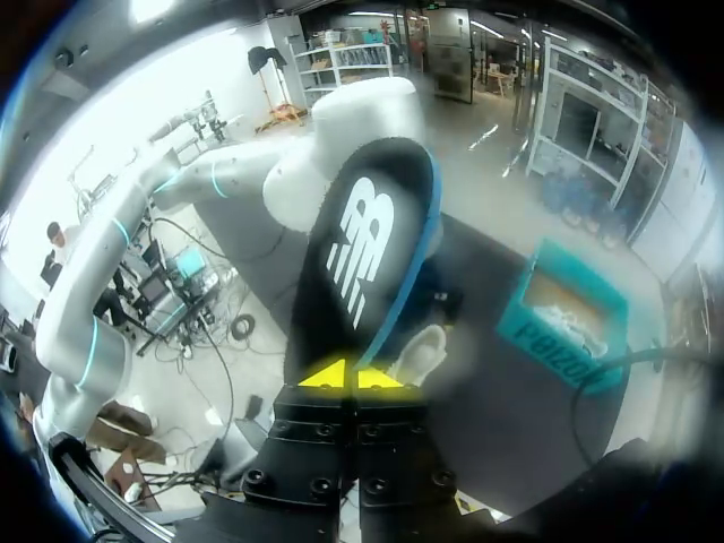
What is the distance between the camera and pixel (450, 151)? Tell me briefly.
Somewhere near 2582 mm.
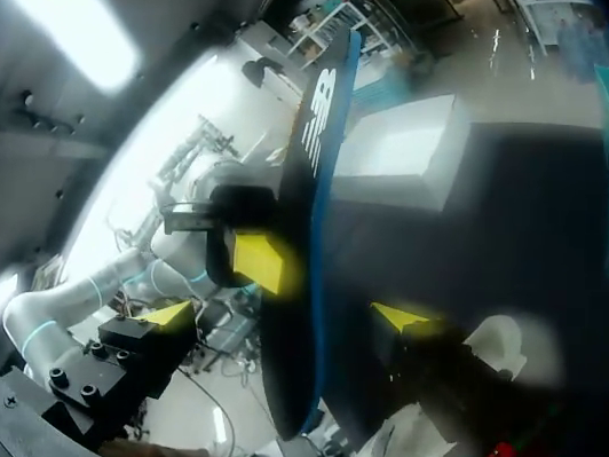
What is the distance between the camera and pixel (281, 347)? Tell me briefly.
Somewhere near 130 mm.
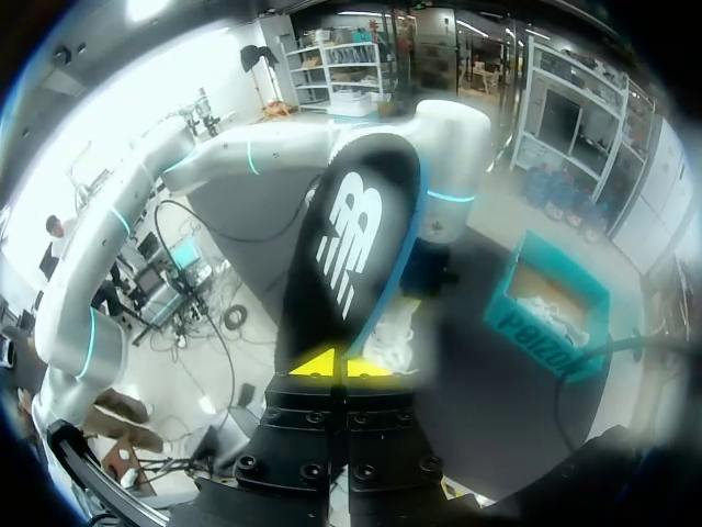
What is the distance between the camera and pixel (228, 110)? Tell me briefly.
Somewhere near 3286 mm.
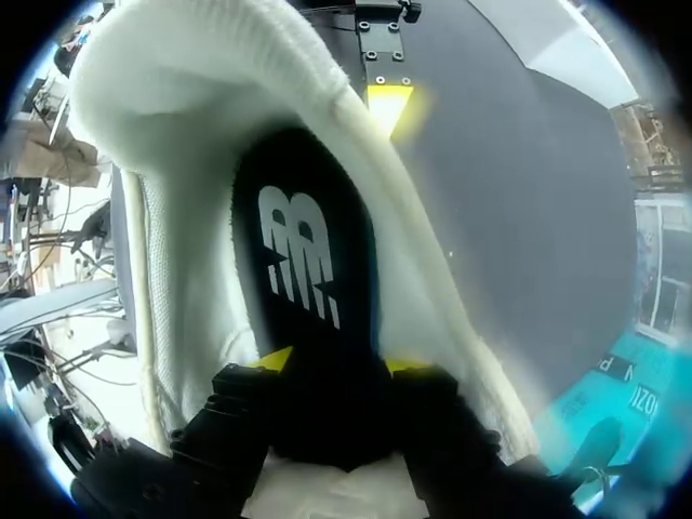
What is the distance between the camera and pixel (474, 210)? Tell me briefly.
Somewhere near 117 mm.
